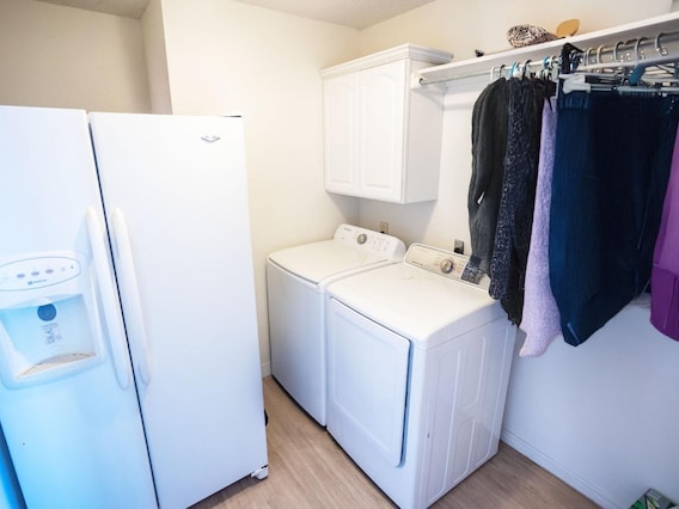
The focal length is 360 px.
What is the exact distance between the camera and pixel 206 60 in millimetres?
2036

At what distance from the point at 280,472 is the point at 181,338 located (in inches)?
38.6

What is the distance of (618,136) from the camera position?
115 cm

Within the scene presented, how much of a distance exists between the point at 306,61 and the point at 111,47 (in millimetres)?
1175

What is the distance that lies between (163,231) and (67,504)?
111cm

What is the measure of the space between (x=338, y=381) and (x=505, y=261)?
3.57 feet

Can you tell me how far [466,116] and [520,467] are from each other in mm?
1905

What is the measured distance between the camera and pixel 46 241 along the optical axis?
116 cm

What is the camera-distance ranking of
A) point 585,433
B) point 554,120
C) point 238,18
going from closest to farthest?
point 554,120 → point 585,433 → point 238,18

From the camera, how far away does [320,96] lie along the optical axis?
2524mm

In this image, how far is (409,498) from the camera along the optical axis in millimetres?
1602

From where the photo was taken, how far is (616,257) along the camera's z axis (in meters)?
1.20

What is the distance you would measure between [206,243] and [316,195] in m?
1.33

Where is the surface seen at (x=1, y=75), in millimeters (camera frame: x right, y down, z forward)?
(-1786, -945, 1875)

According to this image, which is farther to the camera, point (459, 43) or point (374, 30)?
point (374, 30)

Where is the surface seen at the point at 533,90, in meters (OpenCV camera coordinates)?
(0.64, -0.54, 1.20)

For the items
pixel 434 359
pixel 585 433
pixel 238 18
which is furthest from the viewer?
pixel 238 18

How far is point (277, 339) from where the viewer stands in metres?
2.49

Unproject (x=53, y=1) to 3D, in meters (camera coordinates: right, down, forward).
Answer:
(-1.53, -1.35, 1.90)

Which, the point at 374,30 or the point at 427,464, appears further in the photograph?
the point at 374,30

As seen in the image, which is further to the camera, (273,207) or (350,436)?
(273,207)

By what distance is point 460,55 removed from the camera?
6.45 ft

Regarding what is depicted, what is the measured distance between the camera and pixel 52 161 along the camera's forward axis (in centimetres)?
113
